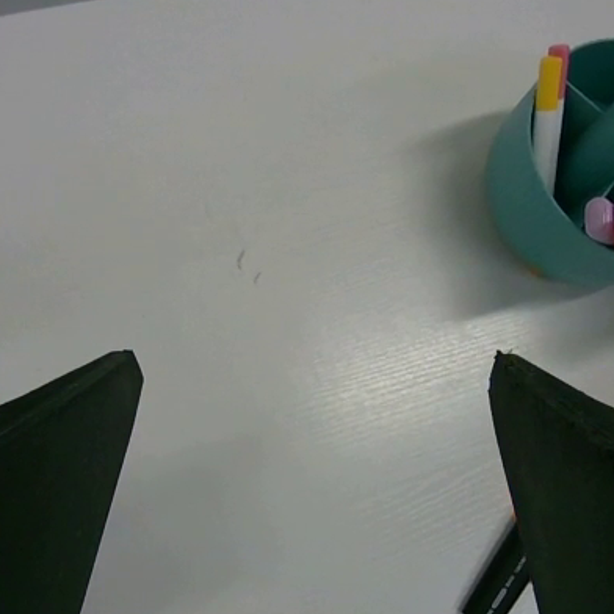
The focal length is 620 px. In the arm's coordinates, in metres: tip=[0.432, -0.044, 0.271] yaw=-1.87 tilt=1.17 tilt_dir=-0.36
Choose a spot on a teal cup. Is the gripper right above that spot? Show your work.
Teal cup: at (558, 257)
Spot straight below the gripper: (275, 435)
Gap right in the image ~ 0.179 m
Gap up in the image ~ 0.106 m
Image right, in the arm's axes = (cos(yaw), sin(yaw)) = (cos(-1.87), sin(-1.87)) = (-0.295, -0.956)
Image up, in the arm's axes = (-sin(yaw), cos(yaw)) = (0.956, -0.295)
Move = gap right * image right + gap up * image up = 0.179 * (-0.295, -0.956) + 0.106 * (0.956, -0.295) = (0.049, -0.202) m
Target = tip + move = (0.432, -0.044) + (0.049, -0.202) = (0.481, -0.246) m
Distance to move = sqrt(0.049**2 + (-0.202)**2) = 0.208 m
Lined up (within 0.02 m)? 0.208 >= 0.02, so no
